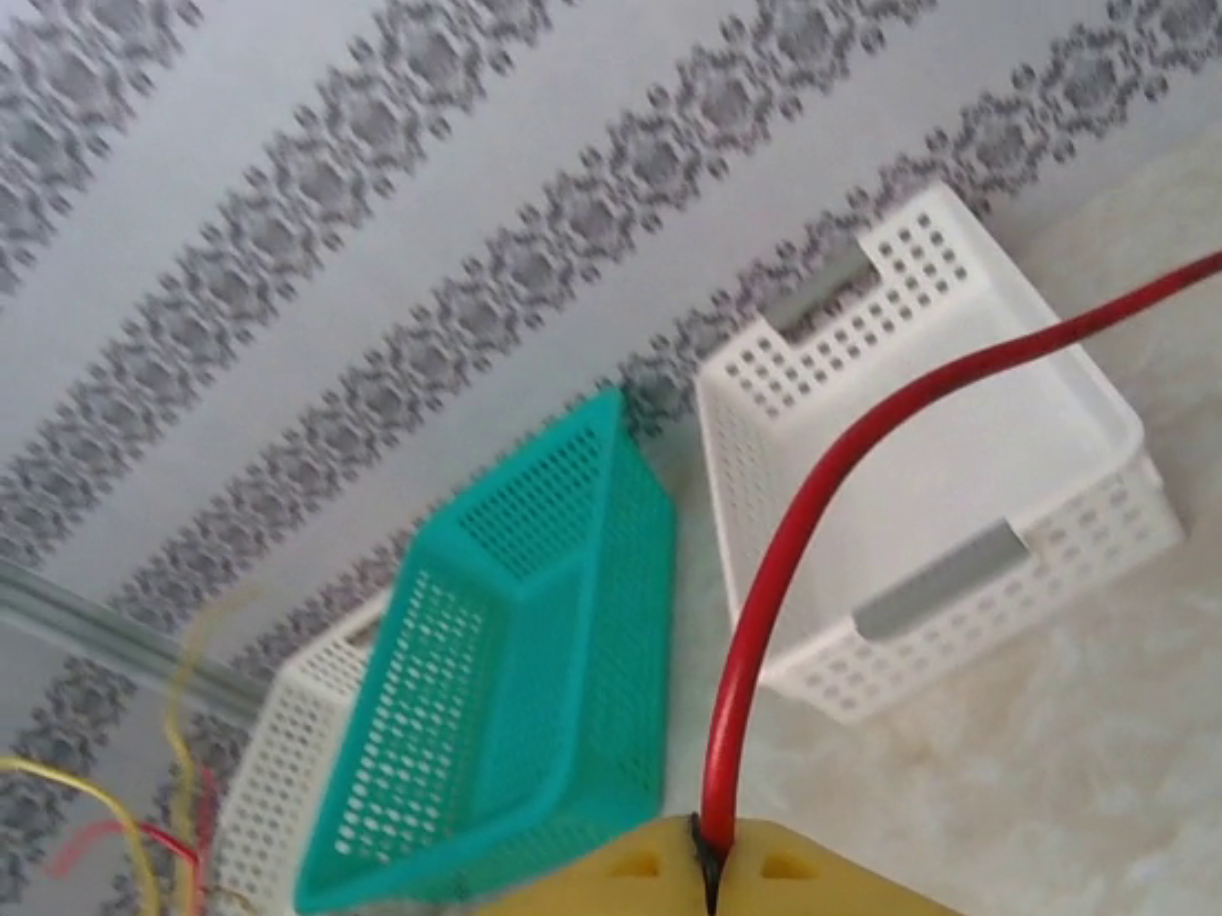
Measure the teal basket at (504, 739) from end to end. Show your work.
Actual size ≈ 34.6 cm
Endpoints: (459, 899), (622, 404)
Size in the image = √((622 - 459)² + (899 - 404)²) = 521 px
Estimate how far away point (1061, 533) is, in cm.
36.7
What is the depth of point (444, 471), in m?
0.757
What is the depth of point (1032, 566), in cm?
38.0
